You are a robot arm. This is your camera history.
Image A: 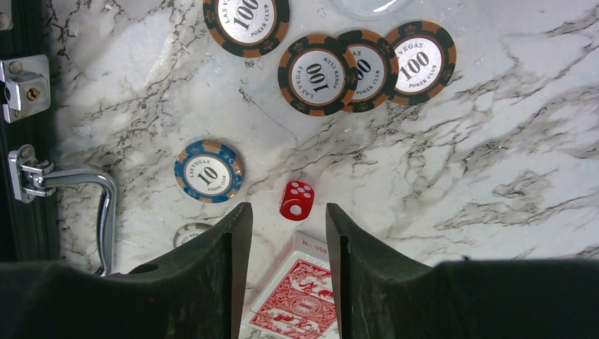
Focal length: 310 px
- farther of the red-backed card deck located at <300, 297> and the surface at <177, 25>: The red-backed card deck located at <300, 297>.
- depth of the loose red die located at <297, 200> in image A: 177 millimeters.
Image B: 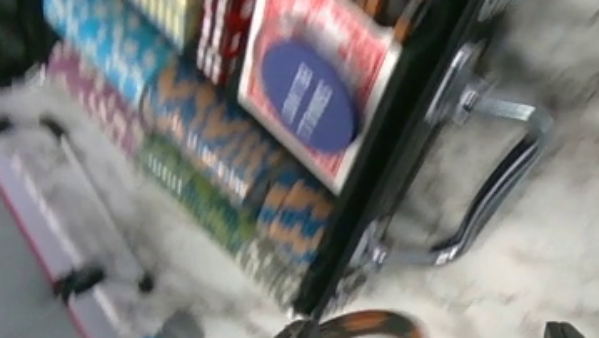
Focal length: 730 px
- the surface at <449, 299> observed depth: 343 millimeters.
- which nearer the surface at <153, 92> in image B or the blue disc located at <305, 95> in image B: The blue disc located at <305, 95> in image B.
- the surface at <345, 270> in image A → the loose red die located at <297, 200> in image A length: 98 millimeters.
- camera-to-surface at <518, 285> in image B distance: 300 millimeters.
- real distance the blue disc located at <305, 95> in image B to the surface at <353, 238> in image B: 67 millimeters.
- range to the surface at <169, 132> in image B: 359 millimeters.
